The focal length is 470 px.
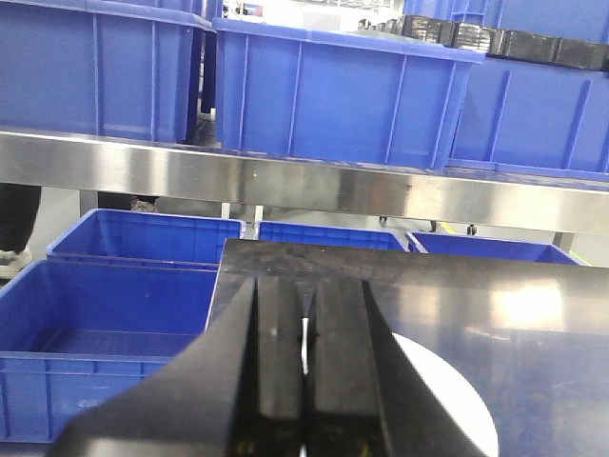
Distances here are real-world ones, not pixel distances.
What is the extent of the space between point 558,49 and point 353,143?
344mm

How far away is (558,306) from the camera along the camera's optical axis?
51.9cm

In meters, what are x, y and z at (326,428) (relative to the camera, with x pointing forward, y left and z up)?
(0.075, -0.005, -0.034)

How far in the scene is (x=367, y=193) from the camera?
1.913ft

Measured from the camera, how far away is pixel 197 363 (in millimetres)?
79

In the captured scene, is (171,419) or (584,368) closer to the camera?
(171,419)

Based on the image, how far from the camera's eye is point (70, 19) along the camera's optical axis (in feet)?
1.81

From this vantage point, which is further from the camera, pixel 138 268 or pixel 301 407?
pixel 138 268

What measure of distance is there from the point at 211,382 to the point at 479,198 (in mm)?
583

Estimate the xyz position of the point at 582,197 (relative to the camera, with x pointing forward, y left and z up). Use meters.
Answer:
(0.622, -0.372, 0.013)

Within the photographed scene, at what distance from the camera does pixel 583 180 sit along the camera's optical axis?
2.385 ft

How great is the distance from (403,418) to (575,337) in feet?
1.54

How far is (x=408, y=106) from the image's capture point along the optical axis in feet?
2.08

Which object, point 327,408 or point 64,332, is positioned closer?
point 327,408

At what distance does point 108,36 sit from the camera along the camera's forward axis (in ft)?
1.85

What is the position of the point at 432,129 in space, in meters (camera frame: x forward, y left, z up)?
(0.649, -0.187, 0.107)

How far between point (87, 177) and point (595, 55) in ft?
2.37

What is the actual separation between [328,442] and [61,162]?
1.765 feet

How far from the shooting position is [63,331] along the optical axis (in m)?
1.02

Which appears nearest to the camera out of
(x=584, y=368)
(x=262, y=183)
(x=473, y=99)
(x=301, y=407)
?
(x=301, y=407)

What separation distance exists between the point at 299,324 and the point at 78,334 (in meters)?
1.05

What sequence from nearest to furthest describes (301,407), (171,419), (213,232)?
(171,419) < (301,407) < (213,232)

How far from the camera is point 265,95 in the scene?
0.61m
